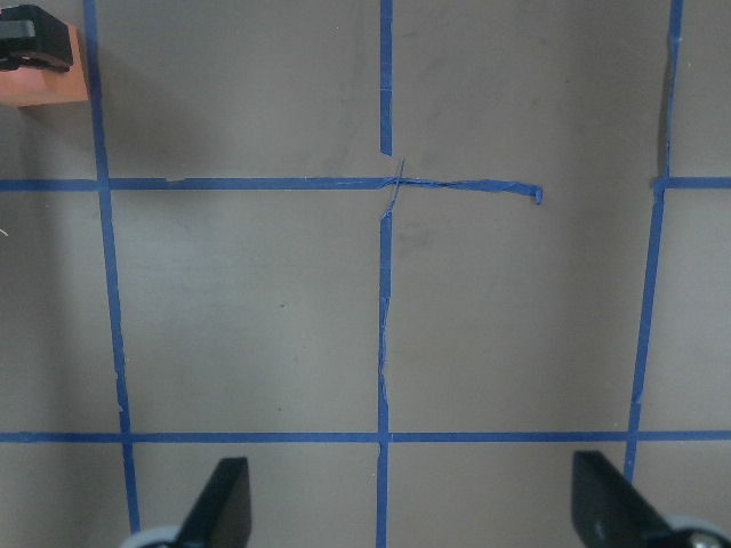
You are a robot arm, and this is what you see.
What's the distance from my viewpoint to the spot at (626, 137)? ~45.2 centimeters
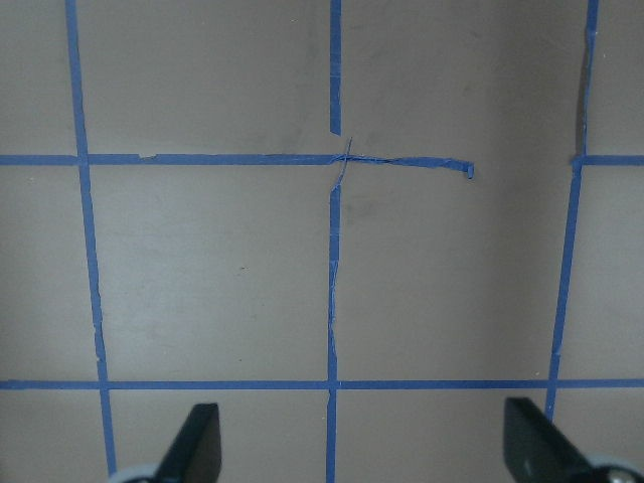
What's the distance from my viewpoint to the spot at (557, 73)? ~44.2 centimeters
